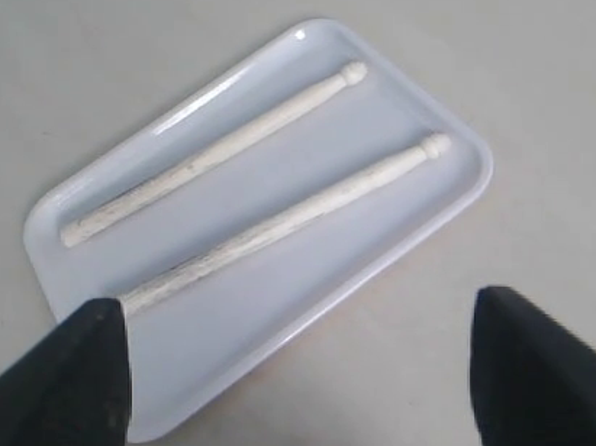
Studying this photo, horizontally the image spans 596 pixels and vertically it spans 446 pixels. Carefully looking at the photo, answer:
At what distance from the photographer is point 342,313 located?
1.284 feet

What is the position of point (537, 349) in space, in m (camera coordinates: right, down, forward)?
(0.031, 0.016, 0.096)

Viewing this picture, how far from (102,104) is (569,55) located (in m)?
0.325

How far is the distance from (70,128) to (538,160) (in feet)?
1.072

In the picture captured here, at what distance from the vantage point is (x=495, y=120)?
422 millimetres

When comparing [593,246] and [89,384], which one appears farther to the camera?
[593,246]

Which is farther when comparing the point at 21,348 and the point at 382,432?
the point at 21,348

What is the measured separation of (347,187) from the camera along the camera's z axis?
1.388 feet

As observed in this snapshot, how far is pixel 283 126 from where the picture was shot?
463 millimetres

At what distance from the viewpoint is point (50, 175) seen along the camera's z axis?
0.502 metres

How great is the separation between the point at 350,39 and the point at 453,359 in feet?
0.750

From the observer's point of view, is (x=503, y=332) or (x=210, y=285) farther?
(x=210, y=285)

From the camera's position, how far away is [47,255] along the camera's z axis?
0.463 meters

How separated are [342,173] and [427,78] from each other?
8.5cm

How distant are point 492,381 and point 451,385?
0.254 m

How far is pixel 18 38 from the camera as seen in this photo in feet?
1.952

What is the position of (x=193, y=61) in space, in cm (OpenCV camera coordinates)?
(-7.7, -12.0, 52.0)

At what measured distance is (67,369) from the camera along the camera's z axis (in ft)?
0.310

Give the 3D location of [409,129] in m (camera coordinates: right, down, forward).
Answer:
(0.068, -0.057, 0.434)

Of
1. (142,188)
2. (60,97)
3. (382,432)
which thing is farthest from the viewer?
(60,97)

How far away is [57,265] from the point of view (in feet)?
1.501

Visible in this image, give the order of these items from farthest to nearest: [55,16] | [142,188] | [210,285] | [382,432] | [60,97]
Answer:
1. [55,16]
2. [60,97]
3. [142,188]
4. [210,285]
5. [382,432]
